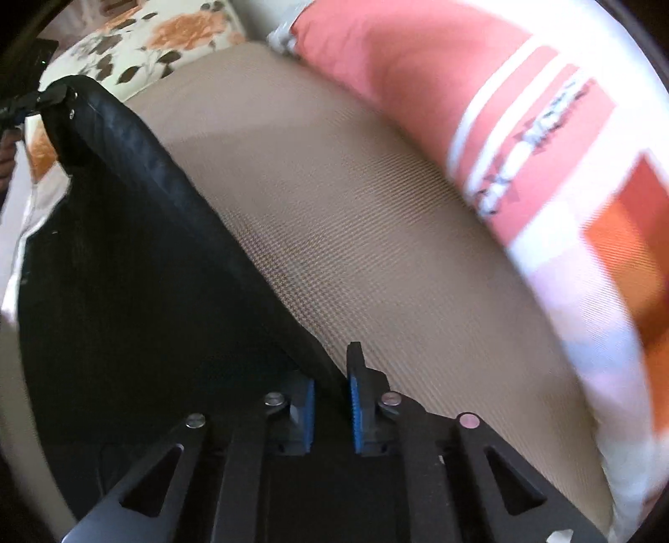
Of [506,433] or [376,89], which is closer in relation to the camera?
[506,433]

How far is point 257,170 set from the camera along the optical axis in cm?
20.2

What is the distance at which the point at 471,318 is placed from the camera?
0.16 meters

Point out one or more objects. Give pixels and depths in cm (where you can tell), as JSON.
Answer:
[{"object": "pants", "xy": [138, 272], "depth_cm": 16.4}, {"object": "floral cushion", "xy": [159, 37]}]

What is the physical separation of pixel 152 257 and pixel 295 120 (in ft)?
0.62

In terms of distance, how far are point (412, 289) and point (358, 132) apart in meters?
0.16

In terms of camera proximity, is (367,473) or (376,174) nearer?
(367,473)

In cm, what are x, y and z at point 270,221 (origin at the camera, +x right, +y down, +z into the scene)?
(-4.7, -4.7, 18.5)

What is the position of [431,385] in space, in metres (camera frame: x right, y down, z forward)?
(0.063, 0.064, 0.146)

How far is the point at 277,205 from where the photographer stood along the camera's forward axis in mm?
189

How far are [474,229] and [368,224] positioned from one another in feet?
0.29

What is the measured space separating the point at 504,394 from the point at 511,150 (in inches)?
6.29

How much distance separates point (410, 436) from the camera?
0.06 metres

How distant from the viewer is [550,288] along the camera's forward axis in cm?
12.2

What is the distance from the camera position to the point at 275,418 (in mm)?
72

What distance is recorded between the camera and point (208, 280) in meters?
0.16

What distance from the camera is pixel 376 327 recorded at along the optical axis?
0.16 m

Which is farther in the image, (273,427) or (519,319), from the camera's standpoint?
(519,319)
